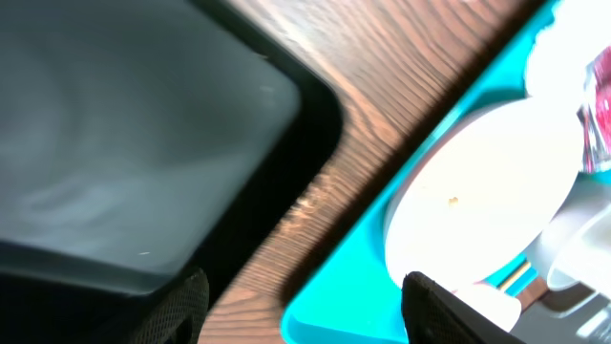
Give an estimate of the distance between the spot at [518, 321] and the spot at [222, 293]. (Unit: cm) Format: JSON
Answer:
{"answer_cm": 47.0}
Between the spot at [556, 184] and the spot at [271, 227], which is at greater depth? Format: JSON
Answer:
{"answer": "spot at [556, 184]"}
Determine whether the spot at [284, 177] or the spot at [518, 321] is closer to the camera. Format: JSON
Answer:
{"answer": "spot at [284, 177]"}
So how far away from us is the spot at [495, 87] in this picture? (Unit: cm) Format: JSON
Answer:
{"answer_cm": 21.0}
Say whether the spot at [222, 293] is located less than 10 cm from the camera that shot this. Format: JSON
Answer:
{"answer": false}
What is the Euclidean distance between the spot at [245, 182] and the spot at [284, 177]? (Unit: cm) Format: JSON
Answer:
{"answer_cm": 2.4}
